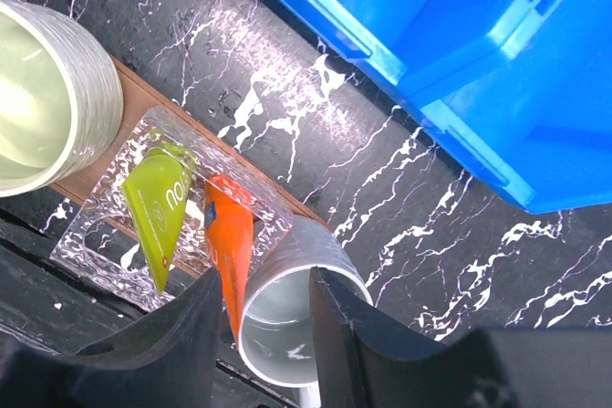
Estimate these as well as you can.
### How far across, left or right, is the blue bin at (524, 79) from the jaws in centimeters?
23 centimetres right

### How far past the fingertips, in the pointing direction, is the blue bin at (524, 79) in centimeters?
22 centimetres

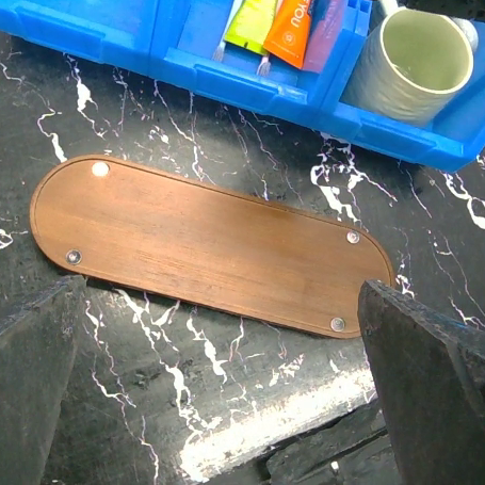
### How far across, left or right, is the orange tube at (287, 36) from the jaws in centimeters?
6 centimetres right

### How far past the fingertips, in the pointing direction, is the lime-green tube at (249, 27) in centimeters?
37 centimetres

